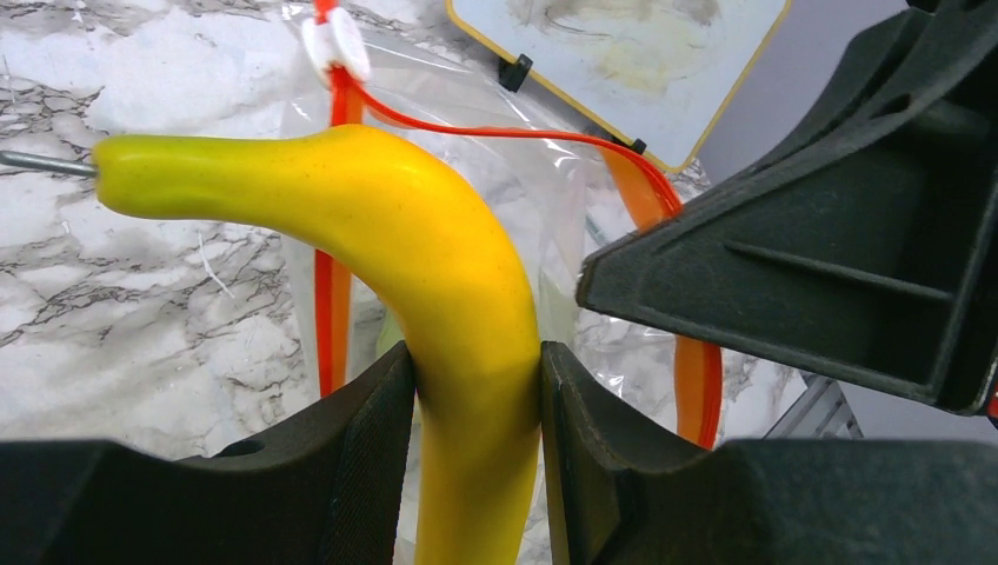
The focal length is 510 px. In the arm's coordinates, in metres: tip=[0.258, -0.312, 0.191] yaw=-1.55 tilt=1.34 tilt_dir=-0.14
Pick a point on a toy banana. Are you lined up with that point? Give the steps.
Toy banana: pixel (344, 187)
Spot straight below the gripper: (478, 352)
Error right in the picture: about -0.054 m
Error up in the picture: about 0.016 m
Picture right, in the arm's axes = (cos(yaw), sin(yaw)) = (cos(-1.55), sin(-1.55)) = (0.021, -1.000)
Picture up, in the arm's axes = (-sin(yaw), cos(yaw)) = (1.000, 0.021)
Move = error right * picture right + error up * picture up = -0.054 * (0.021, -1.000) + 0.016 * (1.000, 0.021) = (0.015, 0.054) m
Goal = tip + move = (0.258, -0.312) + (0.015, 0.054) = (0.273, -0.258) m
Distance to move = sqrt(0.015^2 + 0.054^2) = 0.056 m
Lined up (within 0.02 m)? 0.056 >= 0.02, so no
